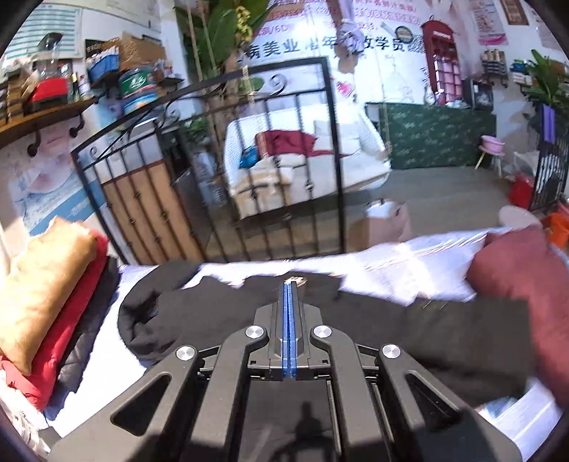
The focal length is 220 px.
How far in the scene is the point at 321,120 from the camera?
1.726 meters

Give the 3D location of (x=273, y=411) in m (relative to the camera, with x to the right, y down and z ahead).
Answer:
(-0.016, 0.254, 0.234)

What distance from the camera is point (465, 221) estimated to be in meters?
1.248

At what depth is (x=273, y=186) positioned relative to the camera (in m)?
1.361

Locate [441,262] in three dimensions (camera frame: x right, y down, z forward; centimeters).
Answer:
(36.1, 7.3, 41.2)

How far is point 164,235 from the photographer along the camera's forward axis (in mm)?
1023

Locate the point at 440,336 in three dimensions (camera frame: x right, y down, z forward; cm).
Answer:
(22.6, 15.3, 23.5)

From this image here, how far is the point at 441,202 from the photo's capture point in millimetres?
1514

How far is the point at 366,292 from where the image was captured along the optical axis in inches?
16.17

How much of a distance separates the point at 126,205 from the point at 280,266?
0.925 metres

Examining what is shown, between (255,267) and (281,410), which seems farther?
(255,267)

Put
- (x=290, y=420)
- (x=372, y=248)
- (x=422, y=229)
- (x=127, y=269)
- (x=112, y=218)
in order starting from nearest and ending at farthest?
(x=290, y=420) < (x=372, y=248) < (x=127, y=269) < (x=112, y=218) < (x=422, y=229)

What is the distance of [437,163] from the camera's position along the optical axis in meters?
2.109

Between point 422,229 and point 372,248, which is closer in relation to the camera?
point 372,248

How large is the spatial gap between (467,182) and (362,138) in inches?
53.20

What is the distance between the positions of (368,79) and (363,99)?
0.893ft

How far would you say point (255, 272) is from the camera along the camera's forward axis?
54.1cm

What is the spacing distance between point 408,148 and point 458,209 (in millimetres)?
1026

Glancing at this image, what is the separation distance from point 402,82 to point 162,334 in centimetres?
308.5

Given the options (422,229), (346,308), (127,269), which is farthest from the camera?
(422,229)

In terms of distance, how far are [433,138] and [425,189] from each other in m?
0.839

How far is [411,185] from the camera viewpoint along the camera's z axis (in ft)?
6.026

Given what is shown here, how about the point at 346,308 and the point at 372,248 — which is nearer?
the point at 346,308
